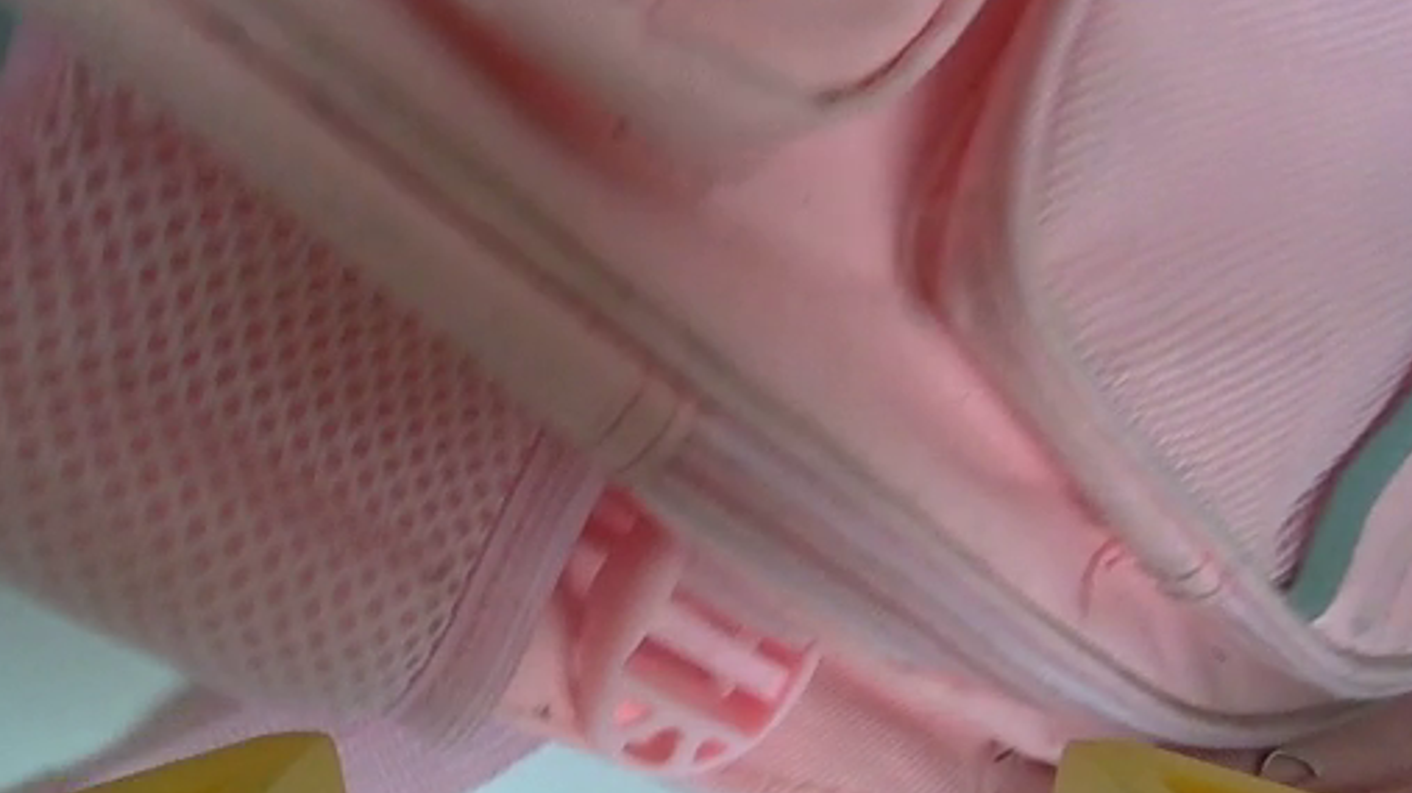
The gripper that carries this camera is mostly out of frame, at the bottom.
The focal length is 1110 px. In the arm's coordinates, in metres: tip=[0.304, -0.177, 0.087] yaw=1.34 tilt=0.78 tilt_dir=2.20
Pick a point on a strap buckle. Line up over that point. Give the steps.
Strap buckle: pixel (692, 674)
Going straight down, the gripper lands at: (505, 709)
Error right in the image ≈ 0.025 m
Error up in the image ≈ 0.003 m
Image right, in the arm's axes = (cos(yaw), sin(yaw)) = (cos(1.34), sin(1.34)) = (0.229, 0.973)
Image up, in the arm's axes = (-sin(yaw), cos(yaw)) = (-0.973, 0.229)
Move = error right × image right + error up × image up = 0.025 × (0.229, 0.973) + 0.003 × (-0.973, 0.229) = (0.003, 0.025) m
Goal = tip + move = (0.304, -0.177) + (0.003, 0.025) = (0.307, -0.152) m
Length of the move = √(0.003² + 0.025²) = 0.025 m
Lined up already (within 0.02 m)? 0.025 ≥ 0.02, so no
